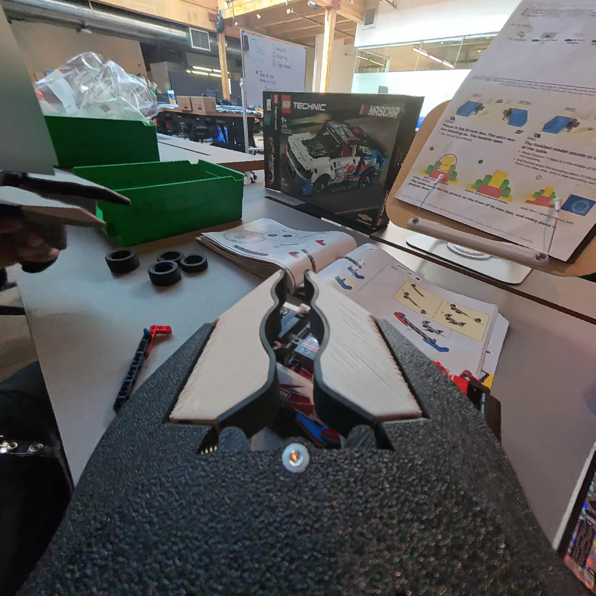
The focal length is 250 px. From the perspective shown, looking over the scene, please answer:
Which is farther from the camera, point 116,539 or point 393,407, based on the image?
point 393,407

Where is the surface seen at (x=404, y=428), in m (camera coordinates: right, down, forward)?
(0.026, 0.032, 0.061)

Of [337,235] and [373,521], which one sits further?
[337,235]

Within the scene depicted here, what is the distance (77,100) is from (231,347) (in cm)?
85.4

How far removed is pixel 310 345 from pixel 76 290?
0.368 m

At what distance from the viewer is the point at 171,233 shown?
0.516 m

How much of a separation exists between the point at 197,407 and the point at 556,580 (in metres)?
0.074

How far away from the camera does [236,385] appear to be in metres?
0.071

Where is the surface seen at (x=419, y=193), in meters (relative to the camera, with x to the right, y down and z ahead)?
(0.232, -0.198, 0.475)

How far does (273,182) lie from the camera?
84.3 cm

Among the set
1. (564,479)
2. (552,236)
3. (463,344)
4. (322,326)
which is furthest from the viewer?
(552,236)

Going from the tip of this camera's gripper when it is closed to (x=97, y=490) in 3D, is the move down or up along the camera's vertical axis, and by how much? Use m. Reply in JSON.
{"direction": "down", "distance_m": 0.052}

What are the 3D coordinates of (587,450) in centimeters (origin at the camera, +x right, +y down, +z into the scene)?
(26.1, 13.7, 22.6)

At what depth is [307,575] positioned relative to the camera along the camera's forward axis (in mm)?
38

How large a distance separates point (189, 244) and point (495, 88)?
60.9 cm

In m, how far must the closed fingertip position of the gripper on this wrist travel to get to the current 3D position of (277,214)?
0.559

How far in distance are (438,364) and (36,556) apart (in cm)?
35.0

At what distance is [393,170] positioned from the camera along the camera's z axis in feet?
1.800

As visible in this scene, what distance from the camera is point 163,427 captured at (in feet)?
0.199

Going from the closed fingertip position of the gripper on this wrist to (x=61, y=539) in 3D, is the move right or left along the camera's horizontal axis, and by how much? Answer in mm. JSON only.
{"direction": "left", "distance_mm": 41}

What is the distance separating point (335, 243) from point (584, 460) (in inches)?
15.13

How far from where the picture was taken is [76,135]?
22.67 inches

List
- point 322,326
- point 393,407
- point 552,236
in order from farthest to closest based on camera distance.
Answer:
point 552,236 > point 322,326 > point 393,407

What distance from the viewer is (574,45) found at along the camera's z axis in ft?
1.287

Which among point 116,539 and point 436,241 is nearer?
point 116,539

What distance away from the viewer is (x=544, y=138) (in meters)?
0.388

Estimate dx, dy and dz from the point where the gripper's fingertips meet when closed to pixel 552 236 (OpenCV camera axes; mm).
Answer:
(379, -77, 219)
